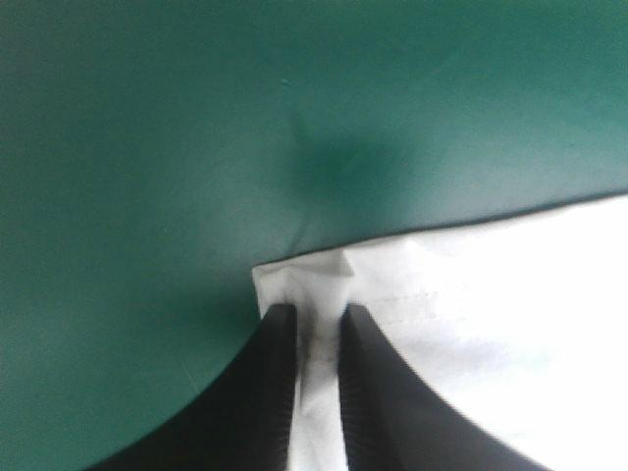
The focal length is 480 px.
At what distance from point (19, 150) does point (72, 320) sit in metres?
0.04

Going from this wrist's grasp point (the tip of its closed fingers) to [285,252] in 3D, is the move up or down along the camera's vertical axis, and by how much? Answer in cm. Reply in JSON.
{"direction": "up", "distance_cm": 2.2}

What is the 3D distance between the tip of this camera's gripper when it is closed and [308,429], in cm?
2.5

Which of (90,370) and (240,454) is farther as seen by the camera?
(90,370)

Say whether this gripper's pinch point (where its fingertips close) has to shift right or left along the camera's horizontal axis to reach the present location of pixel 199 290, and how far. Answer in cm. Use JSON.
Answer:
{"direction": "left", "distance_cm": 2.9}

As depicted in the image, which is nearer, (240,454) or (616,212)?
(240,454)

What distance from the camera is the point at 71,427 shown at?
12.8 centimetres

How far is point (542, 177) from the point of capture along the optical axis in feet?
0.37

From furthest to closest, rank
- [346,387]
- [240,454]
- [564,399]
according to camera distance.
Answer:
[564,399] > [346,387] > [240,454]

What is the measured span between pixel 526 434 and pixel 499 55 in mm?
97

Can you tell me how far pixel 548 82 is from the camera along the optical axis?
0.11 m

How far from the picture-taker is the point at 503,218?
0.12 m

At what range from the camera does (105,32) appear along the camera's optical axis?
0.11 meters

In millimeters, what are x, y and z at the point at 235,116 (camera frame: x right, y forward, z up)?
(-18, 111, 22)

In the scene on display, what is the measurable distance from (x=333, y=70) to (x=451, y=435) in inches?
2.99

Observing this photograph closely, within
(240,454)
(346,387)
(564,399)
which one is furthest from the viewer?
(564,399)

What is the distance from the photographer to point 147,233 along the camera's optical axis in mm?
118

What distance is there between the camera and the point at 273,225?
11.7cm

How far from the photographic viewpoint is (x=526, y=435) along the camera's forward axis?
5.12 inches

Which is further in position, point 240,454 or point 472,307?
point 472,307

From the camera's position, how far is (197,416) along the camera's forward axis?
2.85 inches

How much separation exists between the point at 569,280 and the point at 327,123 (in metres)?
0.07

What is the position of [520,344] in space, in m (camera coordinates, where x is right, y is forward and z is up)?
(0.053, 0.125, -0.034)

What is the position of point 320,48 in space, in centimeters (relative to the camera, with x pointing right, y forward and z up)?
(0.2, 10.8, 3.6)

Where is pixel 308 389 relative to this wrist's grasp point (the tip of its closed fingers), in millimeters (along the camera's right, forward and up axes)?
(-3, 2, -13)

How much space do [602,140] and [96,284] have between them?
124mm
